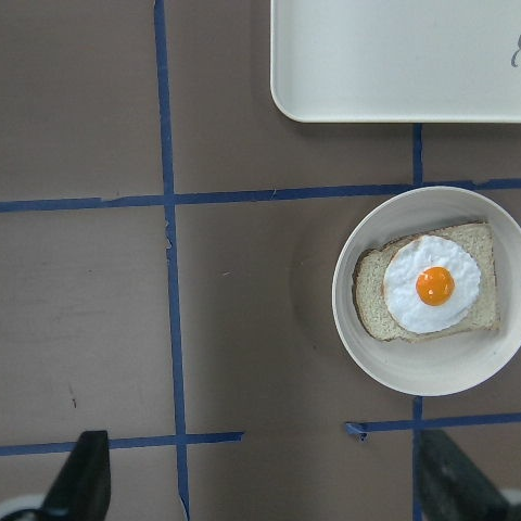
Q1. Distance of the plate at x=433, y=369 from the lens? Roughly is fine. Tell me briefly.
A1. Around 50 cm.

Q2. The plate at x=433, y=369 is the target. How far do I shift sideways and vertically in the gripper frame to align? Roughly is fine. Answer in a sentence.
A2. You'd move 20 cm to the right and 9 cm down.

